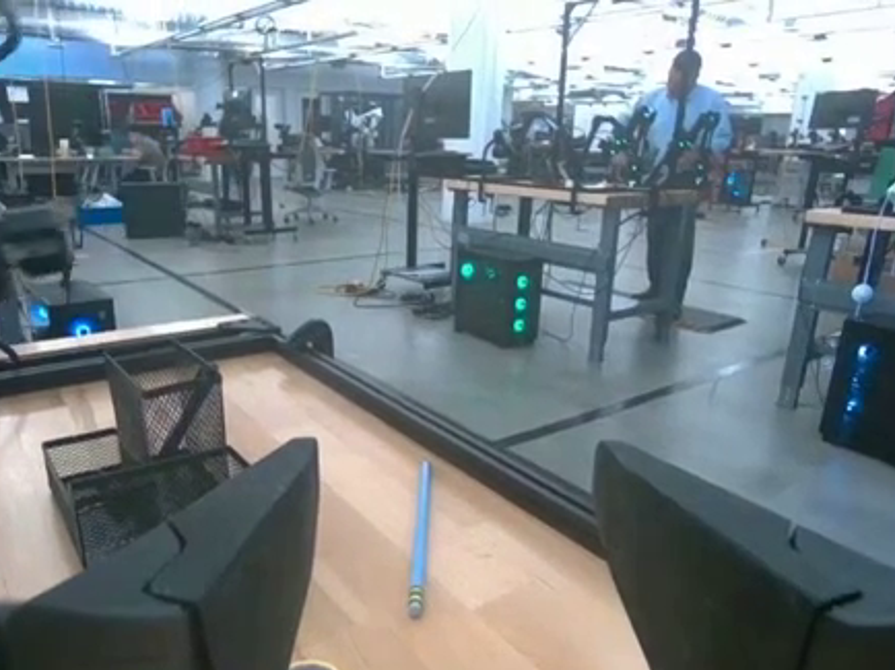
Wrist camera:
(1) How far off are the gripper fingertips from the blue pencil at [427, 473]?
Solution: 16.4 inches.
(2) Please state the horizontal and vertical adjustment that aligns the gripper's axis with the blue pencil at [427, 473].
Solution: Right: 0.4 inches; down: 8.0 inches.
